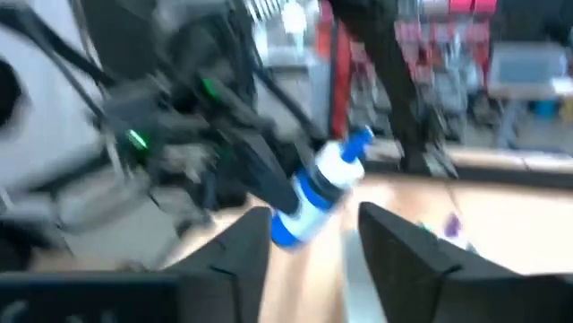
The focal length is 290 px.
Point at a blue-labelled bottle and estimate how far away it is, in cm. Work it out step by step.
Location: (323, 182)
Endpoints: (302, 170), (338, 200)
Size in the image = √((338 − 302)² + (200 − 170)²) = 47 px
True size ≈ 3.4 cm
Distance from the camera = focal length × true size / size in the image = 290 × 3.4 / 47 = 21.0 cm
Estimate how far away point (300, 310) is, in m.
0.327
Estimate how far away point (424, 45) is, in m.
1.917
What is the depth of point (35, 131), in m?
1.786
